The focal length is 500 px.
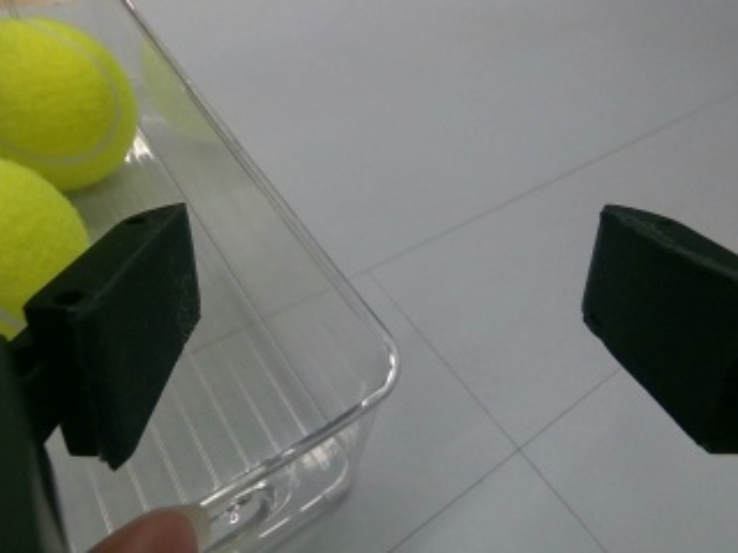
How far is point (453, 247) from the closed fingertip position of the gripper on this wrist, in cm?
12.6

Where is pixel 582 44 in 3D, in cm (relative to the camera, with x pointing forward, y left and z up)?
(37.4, -15.9, 17.3)

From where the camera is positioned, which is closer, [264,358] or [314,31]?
[264,358]

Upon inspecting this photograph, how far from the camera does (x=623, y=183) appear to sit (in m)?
0.274

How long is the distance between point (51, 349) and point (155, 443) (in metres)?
0.105

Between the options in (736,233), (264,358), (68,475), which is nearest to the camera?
(68,475)

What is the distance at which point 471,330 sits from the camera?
0.660 ft

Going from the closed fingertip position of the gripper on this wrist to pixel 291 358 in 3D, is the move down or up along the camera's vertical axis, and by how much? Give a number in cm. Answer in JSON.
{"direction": "down", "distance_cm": 3.5}

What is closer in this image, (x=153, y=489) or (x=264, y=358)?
(x=153, y=489)

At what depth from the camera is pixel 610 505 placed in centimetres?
16.5

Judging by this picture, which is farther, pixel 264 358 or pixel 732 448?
pixel 264 358

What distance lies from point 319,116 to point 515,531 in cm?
22.3

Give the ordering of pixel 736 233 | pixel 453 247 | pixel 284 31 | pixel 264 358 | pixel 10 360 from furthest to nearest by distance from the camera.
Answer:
pixel 284 31
pixel 736 233
pixel 453 247
pixel 264 358
pixel 10 360

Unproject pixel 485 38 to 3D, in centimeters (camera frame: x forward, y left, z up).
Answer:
(36.2, -8.4, 17.3)

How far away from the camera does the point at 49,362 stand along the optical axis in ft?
0.226

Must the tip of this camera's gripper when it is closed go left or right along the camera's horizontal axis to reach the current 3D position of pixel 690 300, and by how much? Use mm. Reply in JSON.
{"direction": "right", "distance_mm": 47}

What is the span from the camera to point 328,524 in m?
0.152

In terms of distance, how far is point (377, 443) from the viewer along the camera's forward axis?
0.554ft

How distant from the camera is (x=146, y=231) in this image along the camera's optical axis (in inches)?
3.42

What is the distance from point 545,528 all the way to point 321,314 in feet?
0.348

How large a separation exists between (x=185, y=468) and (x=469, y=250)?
14.6 cm

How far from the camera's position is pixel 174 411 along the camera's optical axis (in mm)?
167

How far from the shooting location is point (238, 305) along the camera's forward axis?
0.640 feet

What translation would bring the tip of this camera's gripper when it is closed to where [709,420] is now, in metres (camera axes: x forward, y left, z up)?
(-0.032, -0.049, -0.026)

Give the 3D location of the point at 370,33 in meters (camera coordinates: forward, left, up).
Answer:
(0.350, -0.001, 0.171)

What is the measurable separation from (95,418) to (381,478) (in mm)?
110

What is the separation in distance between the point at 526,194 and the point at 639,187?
0.226 feet
